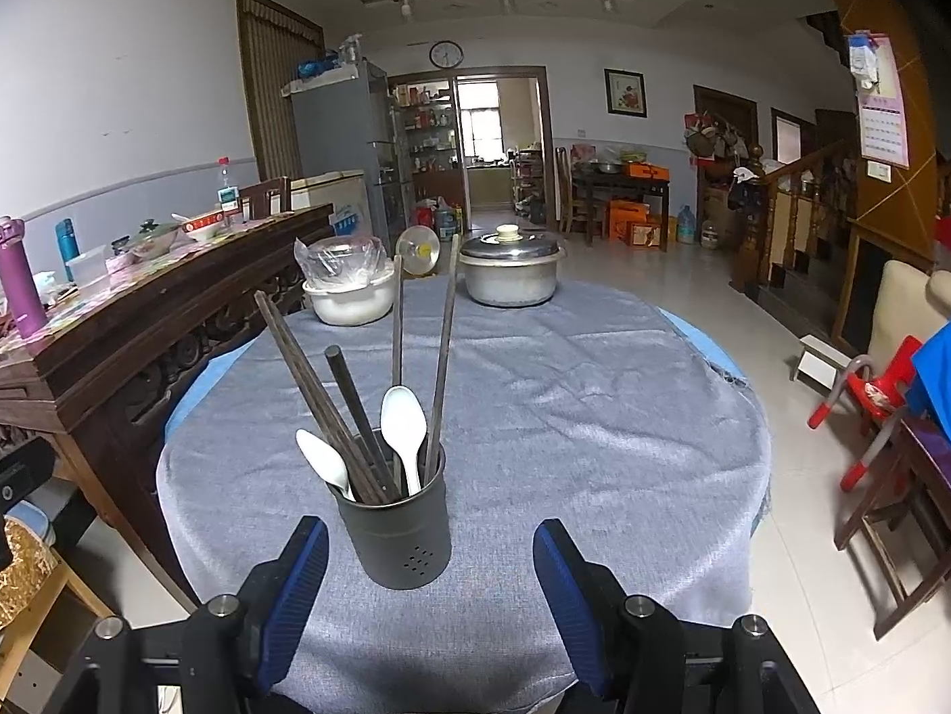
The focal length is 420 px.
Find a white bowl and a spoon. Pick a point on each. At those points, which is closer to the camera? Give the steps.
White bowl: at (365, 304), depth ≈ 72.8 cm
Spoon: at (327, 463), depth ≈ 26.2 cm
Comparison: 26.2 < 72.8
Closer to the camera: spoon
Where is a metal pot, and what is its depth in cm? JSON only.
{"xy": [508, 268], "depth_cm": 69.6}
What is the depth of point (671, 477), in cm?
35.7
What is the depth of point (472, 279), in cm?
76.0
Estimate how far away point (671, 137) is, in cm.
340.1
